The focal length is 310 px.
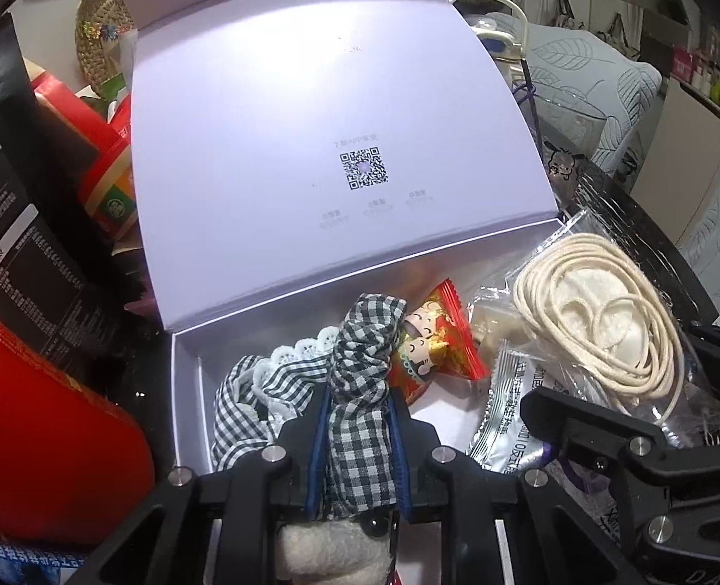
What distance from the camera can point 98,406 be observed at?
0.372 ft

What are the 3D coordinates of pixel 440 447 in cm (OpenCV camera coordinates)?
(2.3, 4.3, 7.7)

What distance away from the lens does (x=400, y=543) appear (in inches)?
4.23

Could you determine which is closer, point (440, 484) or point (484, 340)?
point (440, 484)

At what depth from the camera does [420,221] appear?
13.9cm

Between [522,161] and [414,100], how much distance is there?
7.0 centimetres

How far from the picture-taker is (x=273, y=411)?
0.332ft

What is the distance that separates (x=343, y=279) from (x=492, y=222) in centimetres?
8.1

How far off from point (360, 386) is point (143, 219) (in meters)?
0.13

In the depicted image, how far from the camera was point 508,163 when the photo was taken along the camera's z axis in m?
0.15

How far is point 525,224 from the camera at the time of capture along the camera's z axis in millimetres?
149

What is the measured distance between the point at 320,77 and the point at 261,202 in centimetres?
7.6

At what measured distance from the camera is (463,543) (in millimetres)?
45

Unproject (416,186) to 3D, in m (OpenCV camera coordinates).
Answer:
(0.027, -0.050, 0.139)

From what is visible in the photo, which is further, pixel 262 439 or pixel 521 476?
pixel 262 439

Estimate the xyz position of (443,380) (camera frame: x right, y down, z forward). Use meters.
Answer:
(0.045, 0.047, 0.157)

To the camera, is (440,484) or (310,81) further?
(310,81)

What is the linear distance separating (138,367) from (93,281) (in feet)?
0.24

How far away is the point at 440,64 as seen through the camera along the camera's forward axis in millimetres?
141

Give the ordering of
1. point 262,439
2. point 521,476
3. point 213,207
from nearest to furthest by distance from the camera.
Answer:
point 521,476
point 262,439
point 213,207

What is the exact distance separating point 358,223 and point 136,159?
12.2 centimetres

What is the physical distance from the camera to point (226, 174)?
126 millimetres

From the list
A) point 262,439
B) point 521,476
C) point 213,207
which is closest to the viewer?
point 521,476
